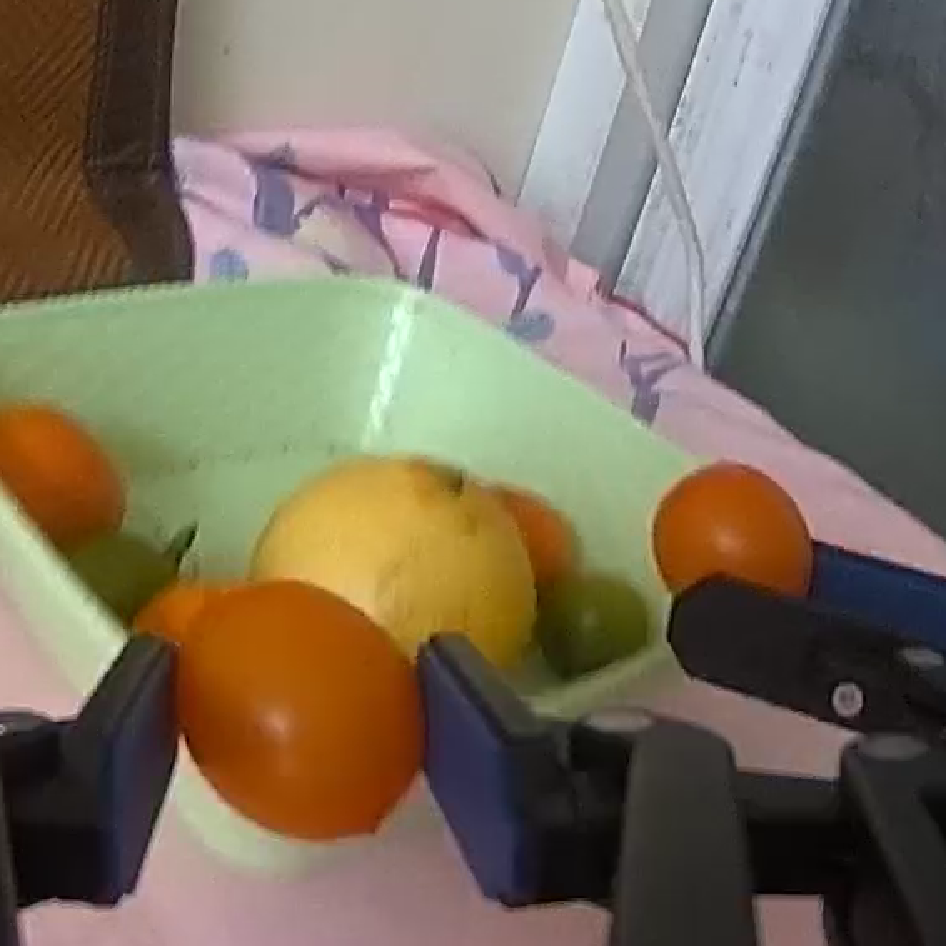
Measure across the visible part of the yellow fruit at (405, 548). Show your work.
Real size ≈ 5.9 cm
Edge pixels: (291, 494), (538, 612)
Size in pixels = √((538 − 291)² + (612 − 494)²) = 274 px
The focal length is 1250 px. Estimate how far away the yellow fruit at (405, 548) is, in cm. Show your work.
Depth = focal length × real size / size in pixels = 1250 × 5.9 / 274 = 26.9 cm
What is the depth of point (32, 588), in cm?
24.6
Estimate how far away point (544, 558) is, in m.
0.29
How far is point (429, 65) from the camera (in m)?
0.57
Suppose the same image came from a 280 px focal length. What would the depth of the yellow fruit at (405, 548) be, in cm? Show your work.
Depth = focal length × real size / size in pixels = 280 × 5.9 / 274 = 6.0 cm
